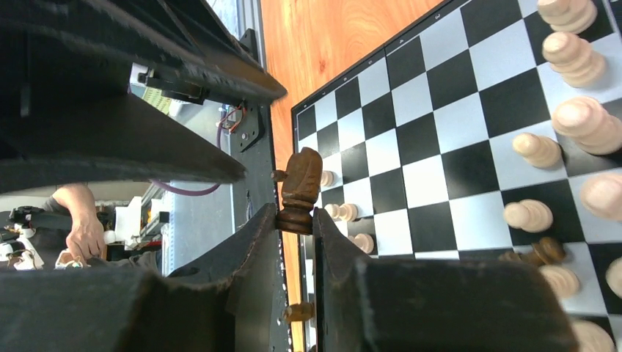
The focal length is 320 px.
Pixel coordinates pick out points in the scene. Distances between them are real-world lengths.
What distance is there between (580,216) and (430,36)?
0.150 metres

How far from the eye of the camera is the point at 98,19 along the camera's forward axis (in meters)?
0.093

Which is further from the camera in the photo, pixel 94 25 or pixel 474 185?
pixel 474 185

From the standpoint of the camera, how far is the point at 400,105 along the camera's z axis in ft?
0.796

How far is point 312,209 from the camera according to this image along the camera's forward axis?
0.135 meters

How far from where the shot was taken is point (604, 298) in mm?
141

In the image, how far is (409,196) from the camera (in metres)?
0.228

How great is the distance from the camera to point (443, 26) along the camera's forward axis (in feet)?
0.723

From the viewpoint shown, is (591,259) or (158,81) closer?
(591,259)

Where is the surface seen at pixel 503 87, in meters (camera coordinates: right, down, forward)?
(0.115, -0.051, 0.184)

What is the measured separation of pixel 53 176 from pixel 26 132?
1.9cm

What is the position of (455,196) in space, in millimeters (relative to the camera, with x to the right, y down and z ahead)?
(94, 14, 200)

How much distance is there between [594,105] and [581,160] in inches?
1.92

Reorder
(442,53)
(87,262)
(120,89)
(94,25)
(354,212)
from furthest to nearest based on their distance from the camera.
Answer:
(87,262) > (354,212) > (442,53) > (120,89) > (94,25)

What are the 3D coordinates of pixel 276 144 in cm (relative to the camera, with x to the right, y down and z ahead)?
(-4.2, -4.0, 42.1)

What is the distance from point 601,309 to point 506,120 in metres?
0.102

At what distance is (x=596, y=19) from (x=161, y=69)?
0.202m

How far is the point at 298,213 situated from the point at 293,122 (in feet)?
0.804

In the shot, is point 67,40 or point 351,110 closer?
point 67,40

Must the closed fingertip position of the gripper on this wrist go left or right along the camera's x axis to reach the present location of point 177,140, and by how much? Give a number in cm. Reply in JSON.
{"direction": "left", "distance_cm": 5.9}

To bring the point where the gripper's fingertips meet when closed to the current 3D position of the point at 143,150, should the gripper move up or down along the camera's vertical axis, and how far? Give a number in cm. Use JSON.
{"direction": "up", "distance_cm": 2.9}

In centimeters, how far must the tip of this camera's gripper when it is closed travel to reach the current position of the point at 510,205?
10.4

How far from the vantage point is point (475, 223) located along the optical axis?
7.41 inches

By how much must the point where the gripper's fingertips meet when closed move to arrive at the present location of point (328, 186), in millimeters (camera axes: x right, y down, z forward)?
(26, -6, 150)

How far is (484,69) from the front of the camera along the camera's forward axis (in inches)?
7.63

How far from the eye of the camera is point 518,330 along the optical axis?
2.9 cm

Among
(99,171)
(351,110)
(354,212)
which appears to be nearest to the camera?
(99,171)
